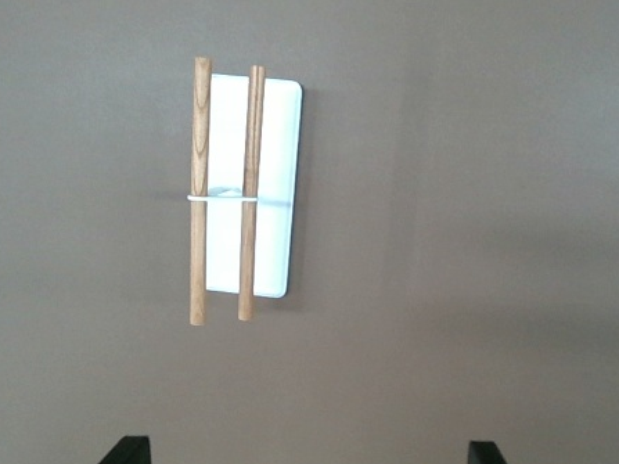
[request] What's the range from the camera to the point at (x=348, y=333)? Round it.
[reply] approximately 25 inches
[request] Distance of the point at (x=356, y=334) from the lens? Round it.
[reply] approximately 24 inches
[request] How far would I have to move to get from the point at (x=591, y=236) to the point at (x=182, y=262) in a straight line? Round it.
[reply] approximately 18 inches
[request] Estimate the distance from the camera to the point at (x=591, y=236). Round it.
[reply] approximately 22 inches
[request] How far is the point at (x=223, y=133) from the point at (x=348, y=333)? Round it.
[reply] approximately 10 inches
